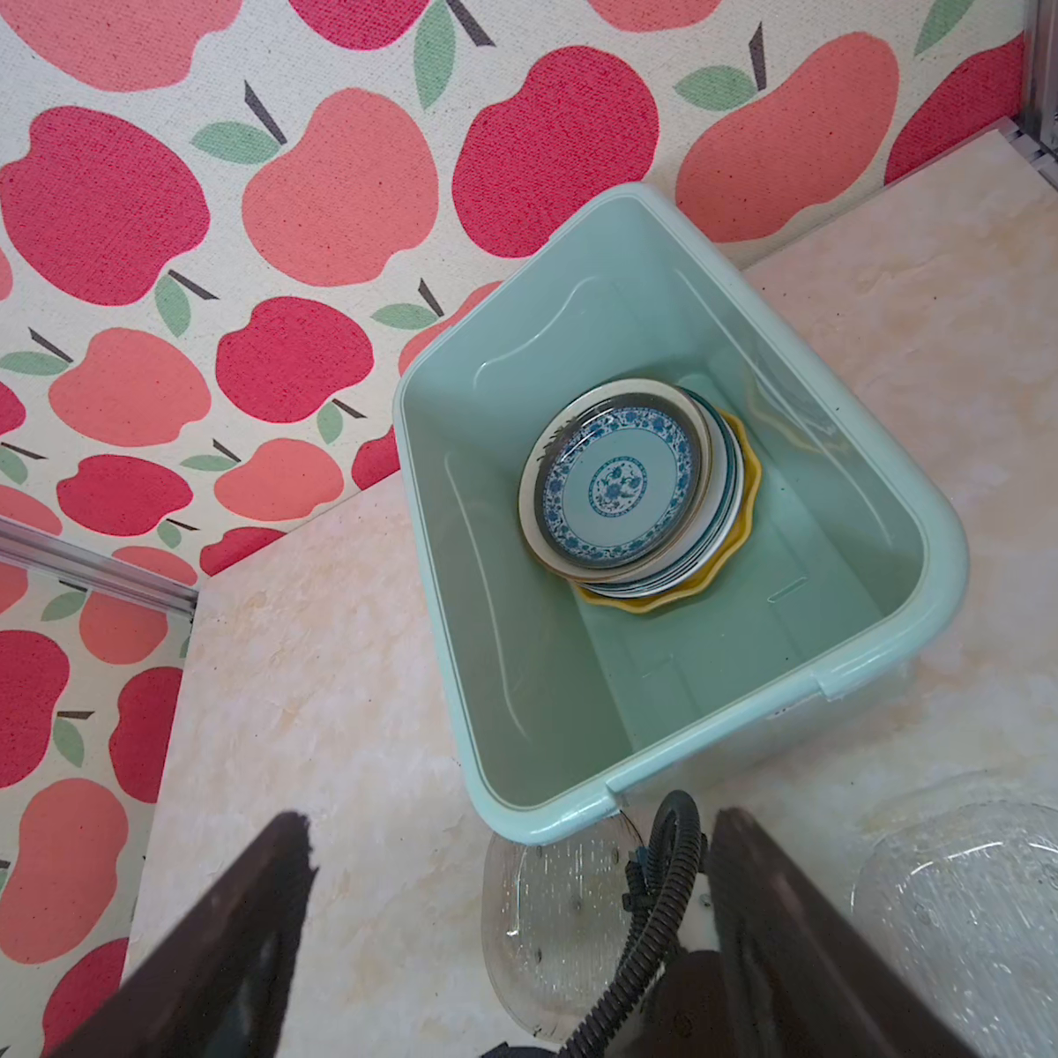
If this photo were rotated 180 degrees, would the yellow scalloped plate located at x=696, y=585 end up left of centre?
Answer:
yes
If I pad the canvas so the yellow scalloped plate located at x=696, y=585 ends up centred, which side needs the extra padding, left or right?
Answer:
right
